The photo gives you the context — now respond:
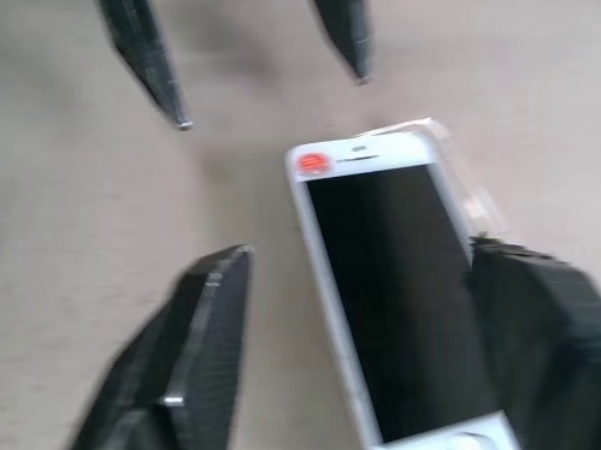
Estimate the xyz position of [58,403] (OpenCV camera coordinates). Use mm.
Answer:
(-74, 55, 147)

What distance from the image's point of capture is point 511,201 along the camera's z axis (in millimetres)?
197

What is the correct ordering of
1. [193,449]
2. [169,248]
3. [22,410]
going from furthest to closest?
1. [169,248]
2. [22,410]
3. [193,449]

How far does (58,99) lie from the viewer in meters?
0.202

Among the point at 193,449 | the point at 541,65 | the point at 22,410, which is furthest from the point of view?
the point at 541,65

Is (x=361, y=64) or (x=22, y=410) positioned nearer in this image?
(x=22, y=410)

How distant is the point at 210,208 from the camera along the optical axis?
0.186 metres

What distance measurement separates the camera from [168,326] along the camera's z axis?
6.9cm

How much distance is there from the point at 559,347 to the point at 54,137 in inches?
7.67

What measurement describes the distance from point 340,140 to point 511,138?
3.25 inches

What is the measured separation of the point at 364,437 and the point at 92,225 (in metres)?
0.121

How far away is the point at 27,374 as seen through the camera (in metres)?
0.151

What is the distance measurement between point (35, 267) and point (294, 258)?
0.299 feet

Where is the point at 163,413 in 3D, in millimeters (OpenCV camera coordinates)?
(-17, 23, 59)

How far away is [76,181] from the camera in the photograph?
187 mm

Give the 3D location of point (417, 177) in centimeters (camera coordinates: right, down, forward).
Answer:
(4.8, -1.9, 19.2)

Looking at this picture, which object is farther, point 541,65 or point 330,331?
point 541,65

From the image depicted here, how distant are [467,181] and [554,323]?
143 mm

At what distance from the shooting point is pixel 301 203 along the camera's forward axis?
18.1 cm

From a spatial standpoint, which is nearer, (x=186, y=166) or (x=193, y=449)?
(x=193, y=449)

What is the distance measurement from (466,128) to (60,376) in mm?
190

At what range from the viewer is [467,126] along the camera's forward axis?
0.711 ft

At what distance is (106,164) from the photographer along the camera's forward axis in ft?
0.628
